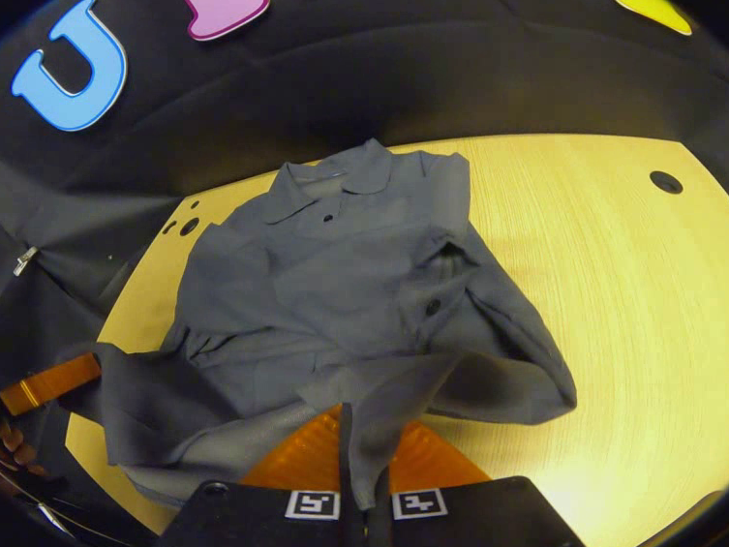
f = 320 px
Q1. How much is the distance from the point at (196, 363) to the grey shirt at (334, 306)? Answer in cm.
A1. I get 19.1 cm.

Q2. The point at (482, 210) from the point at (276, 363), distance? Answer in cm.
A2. About 30.0 cm.

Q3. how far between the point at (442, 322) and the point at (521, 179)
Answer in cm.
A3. It comes to 25.7 cm.

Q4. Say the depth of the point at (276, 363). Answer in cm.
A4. About 28.4 cm.

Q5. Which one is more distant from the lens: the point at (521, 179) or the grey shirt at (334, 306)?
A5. My answer is the point at (521, 179).

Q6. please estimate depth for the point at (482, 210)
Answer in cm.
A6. The depth is 34.6 cm.

